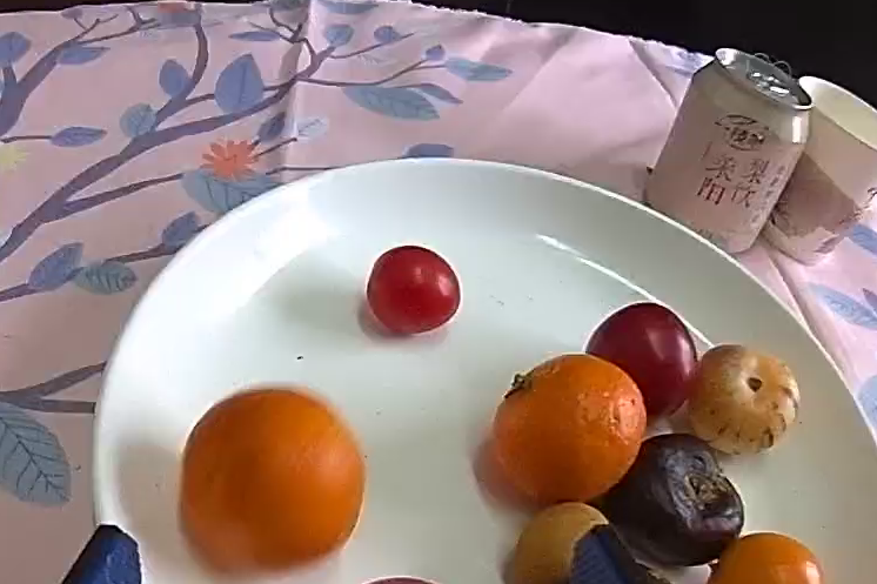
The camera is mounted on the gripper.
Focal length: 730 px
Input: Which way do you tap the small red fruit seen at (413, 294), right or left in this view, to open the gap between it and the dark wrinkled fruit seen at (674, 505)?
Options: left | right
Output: left
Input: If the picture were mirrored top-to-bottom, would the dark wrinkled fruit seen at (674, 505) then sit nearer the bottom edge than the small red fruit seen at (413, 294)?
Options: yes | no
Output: no
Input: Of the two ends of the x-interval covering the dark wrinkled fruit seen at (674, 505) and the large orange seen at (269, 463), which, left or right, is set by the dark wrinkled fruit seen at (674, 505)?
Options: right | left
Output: right
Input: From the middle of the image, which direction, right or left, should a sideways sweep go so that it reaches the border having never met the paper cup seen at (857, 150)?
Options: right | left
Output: left
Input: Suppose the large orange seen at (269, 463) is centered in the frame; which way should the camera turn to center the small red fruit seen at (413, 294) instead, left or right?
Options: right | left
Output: right
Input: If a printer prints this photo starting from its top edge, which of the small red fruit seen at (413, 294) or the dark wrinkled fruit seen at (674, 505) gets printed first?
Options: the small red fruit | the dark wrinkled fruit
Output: the small red fruit
